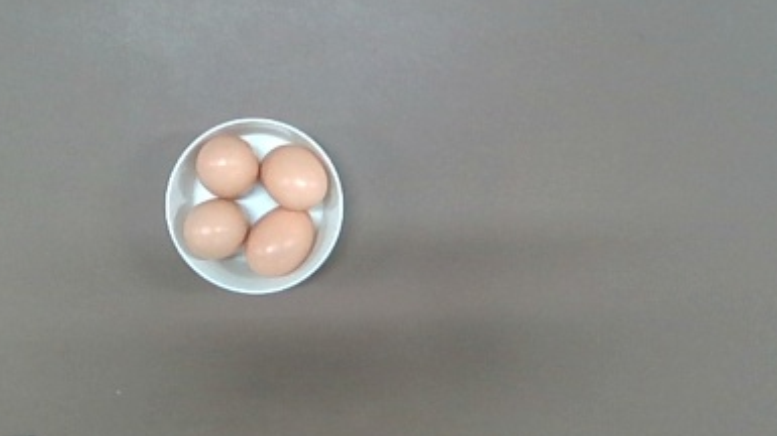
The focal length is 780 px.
Which of these is longer in real life, the egg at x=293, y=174 or the white bowl at x=267, y=134?
Answer:
the white bowl
Relative to the white bowl at x=267, y=134, how far left/right, up/down and forward/back is the egg at x=293, y=174, using the camera's directions?
Answer:
1.9 centimeters right, 2.8 centimeters down, 2.8 centimeters back
